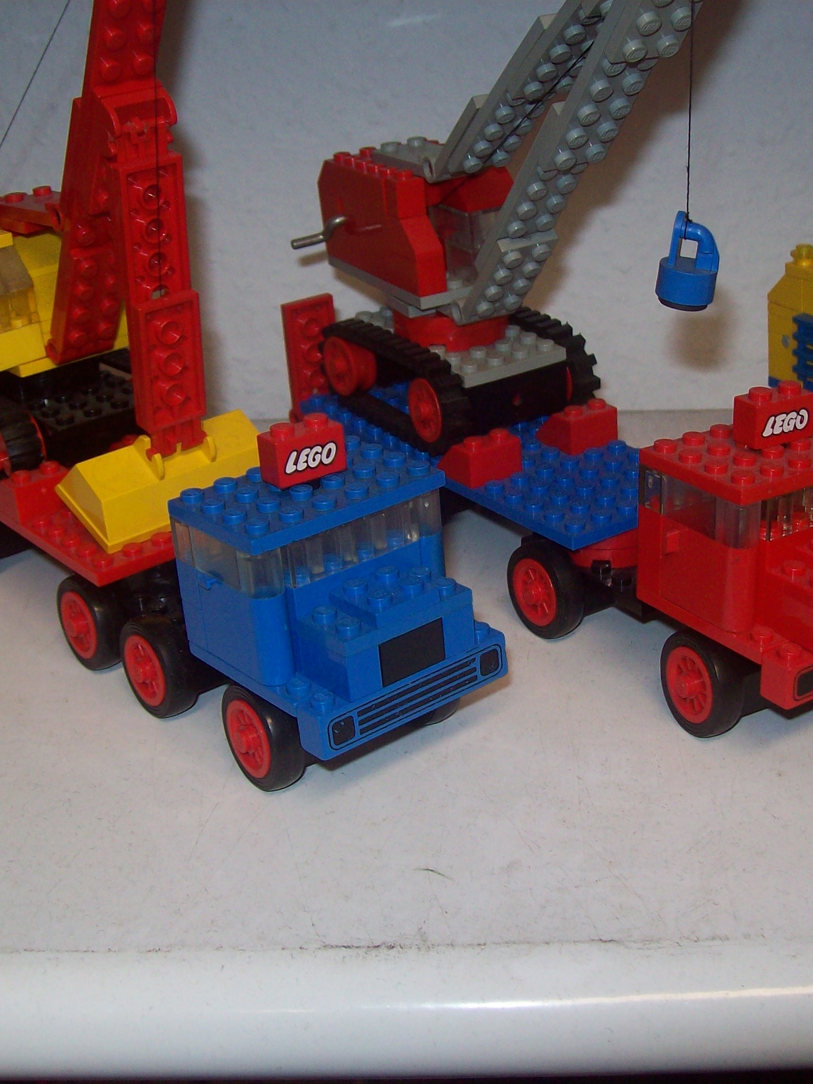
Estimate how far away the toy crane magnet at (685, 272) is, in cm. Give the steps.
Edge pixels: (685, 212), (670, 307)
Actual size ≈ 2.0 cm
Size in pixels = sqrt((685 - 670)^2 + (307 - 212)^2) = 96 px
Focal length ≈ 1500 px
Distance = focal length * actual size / size in pixels = 1500 * 2.0 / 96 = 31.2 cm
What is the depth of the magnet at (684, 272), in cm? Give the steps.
Edge pixels: (687, 213), (672, 308)
Actual size ≈ 2.0 cm
Size in pixels = sqrt((687 - 672)^2 + (308 - 213)^2) = 96 px
Distance = focal length * actual size / size in pixels = 1500 * 2.0 / 96 = 31.2 cm
